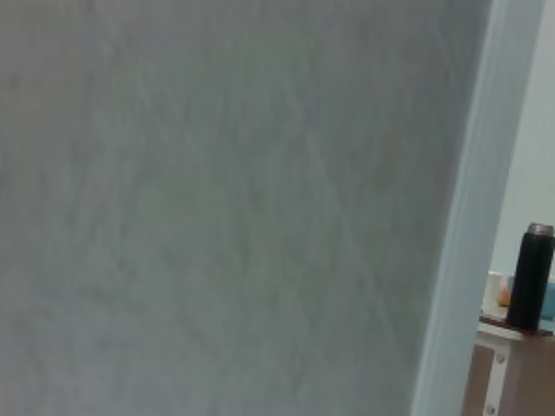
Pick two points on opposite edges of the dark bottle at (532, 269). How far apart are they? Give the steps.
Physical span ≈ 20.1 cm
Edge pixels: (520, 328), (542, 223)
Span in pixels = √((542 − 520)² + (328 − 223)²) = 107 px
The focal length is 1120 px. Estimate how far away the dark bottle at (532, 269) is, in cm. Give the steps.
Distance from the camera = focal length × physical span ÷ span in pixels = 1120 × 20.1 ÷ 107 = 210.4 cm
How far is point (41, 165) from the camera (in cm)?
66.6
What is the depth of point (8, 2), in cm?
63.6
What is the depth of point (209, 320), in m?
0.80
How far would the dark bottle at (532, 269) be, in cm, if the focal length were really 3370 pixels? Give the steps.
Distance from the camera = focal length × physical span ÷ span in pixels = 3370 × 20.1 ÷ 107 = 633.1 cm
